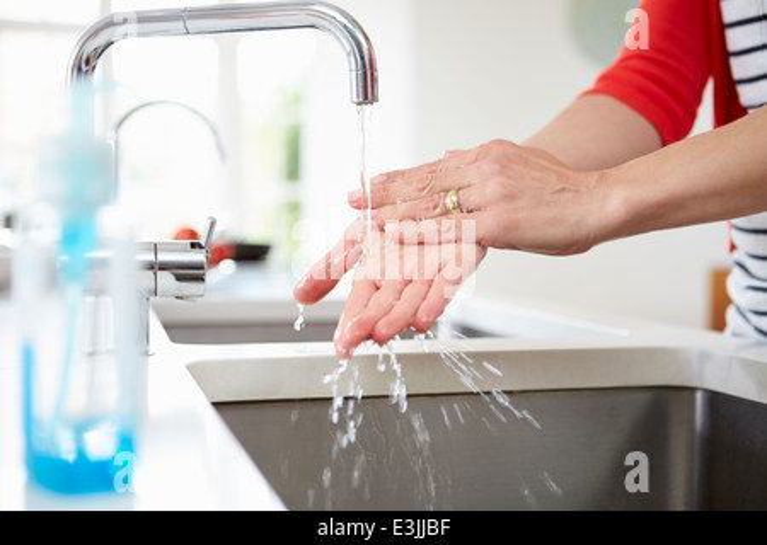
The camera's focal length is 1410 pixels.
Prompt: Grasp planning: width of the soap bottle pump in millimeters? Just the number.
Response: 53

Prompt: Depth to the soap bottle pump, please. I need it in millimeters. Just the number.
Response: 656

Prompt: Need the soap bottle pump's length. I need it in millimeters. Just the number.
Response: 185

